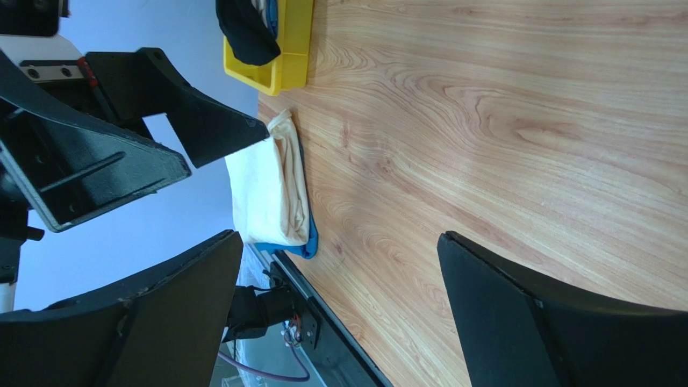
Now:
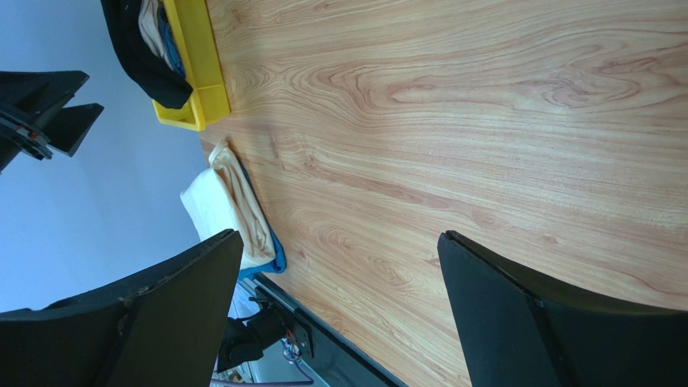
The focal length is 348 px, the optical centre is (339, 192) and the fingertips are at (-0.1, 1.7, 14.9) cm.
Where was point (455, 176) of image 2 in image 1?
[566, 237]
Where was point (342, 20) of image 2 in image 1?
[486, 33]
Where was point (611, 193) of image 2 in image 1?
out of view
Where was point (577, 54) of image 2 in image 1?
out of view
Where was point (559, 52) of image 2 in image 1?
out of view
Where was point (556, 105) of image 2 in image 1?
out of view
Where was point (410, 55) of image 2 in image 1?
[562, 96]
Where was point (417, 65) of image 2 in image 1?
[565, 109]
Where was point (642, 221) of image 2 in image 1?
out of view
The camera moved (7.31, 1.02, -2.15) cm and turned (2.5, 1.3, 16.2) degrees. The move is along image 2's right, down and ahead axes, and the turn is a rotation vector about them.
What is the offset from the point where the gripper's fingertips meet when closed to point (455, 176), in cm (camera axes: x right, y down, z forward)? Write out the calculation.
Match in image 1: (566, 237)
Lens distortion: small
Without the rotation = (566, 237) rotated by (-2.5, -1.3, -16.2) degrees = (561, 188)
Disparity in x = 561 − 455 = 106 px
Pixels from centre = 561 − 339 = 222 px
Depth = (focal length × move right − pixels from centre × move ahead) / disparity = (348 × 7.31 − 222 × (-2.15)) / 106 = (2543.88 − (-477.3)) / 106 = 3021.18 / 106 = 28.5 cm
Right of the camera = (x − centre x) × depth / focal length = (455 − 339) × 28.5 / 348 = 9.5 cm
Down from the camera = (y − centre y) × depth / focal length = (176 − 192) × 28.5 / 348 = -1.3 cm
From the fingertips = (right, down, depth) − fingertips = (9.5, -1.3, 28.5) − (-0.1, 1.7, 14.9) = (9.6, -3.0, 13.6) cm
Would the fingertips close on that exact spot? no
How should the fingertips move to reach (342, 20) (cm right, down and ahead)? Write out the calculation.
Match in image 1: (486, 33)
Lens distortion: small
Without the rotation = (486, 33) rotated by (-2.5, -1.3, -16.2) degrees = (427, 20)
Disparity in x = 427 − 342 = 85 px
Pixels from centre = 427 − 339 = 88 px
Depth = (focal length × move right − pixels from centre × move ahead) / disparity = (348 × 7.31 − 88 × (-2.15)) / 85 = (2543.88 − (-189.2)) / 85 = 2733.08 / 85 = 32.2 cm
Right of the camera = (x − centre x) × depth / focal length = (342 − 339) × 32.2 / 348 = 0.3 cm
Down from the camera = (y − centre y) × depth / focal length = (20 − 192) × 32.2 / 348 = -15.9 cm
From the fingertips = (right, down, depth) − fingertips = (0.3, -15.9, 32.2) − (-0.1, 1.7, 14.9) = (0.4, -17.6, 17.3) cm
Would the fingertips close on that exact spot? no
